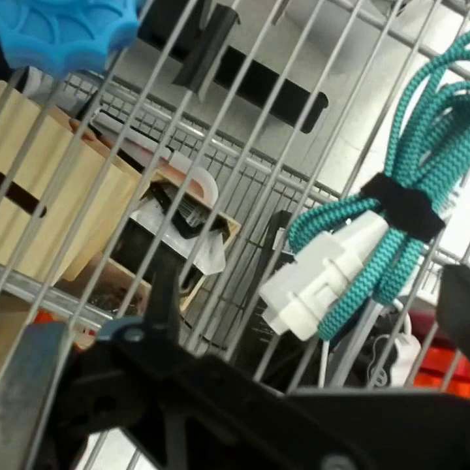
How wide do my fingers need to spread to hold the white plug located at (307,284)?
approx. 2.9cm
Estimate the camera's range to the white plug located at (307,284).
approx. 22.9cm
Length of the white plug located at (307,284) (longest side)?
approx. 7.6cm
